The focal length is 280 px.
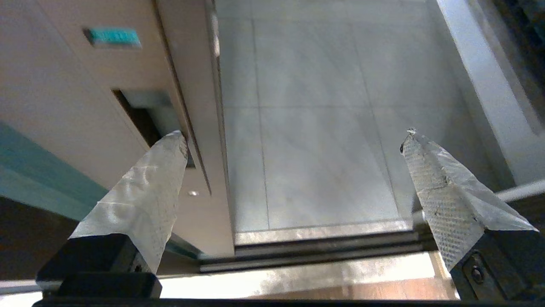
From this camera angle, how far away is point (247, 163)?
51.99 inches

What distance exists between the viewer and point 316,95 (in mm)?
1489

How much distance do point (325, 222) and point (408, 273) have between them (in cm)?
39.8

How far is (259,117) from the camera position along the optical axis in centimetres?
141.0

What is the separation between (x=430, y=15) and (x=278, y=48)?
106.6 centimetres

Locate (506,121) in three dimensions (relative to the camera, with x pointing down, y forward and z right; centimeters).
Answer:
(-18.0, 137.0, 116.7)

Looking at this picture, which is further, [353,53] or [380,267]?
[353,53]

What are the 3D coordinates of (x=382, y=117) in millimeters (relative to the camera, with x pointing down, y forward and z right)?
(-216, 1476, 585)

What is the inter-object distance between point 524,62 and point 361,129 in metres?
0.825

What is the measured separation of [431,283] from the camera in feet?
3.754

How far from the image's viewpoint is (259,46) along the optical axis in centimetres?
156.5

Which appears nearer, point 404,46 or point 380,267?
point 380,267

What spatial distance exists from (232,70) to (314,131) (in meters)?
0.549

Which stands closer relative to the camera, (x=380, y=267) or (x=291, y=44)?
(x=380, y=267)

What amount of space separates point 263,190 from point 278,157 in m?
0.179

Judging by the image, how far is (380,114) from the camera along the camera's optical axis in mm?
1479

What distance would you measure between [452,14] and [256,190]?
5.091 ft

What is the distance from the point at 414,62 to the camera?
1635 mm

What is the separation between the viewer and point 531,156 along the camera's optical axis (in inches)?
50.24

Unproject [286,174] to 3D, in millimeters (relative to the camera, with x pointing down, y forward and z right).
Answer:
(78, 1321, 64)

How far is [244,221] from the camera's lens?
4.047 ft
